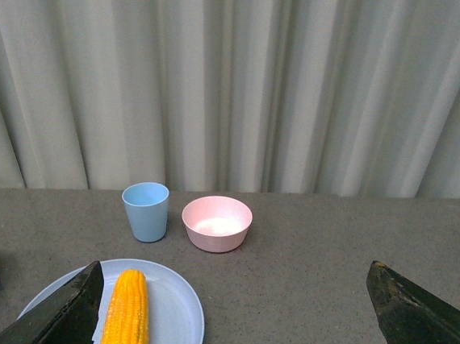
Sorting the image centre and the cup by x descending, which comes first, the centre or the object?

The centre.

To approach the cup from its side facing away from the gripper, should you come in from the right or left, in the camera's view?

Left.

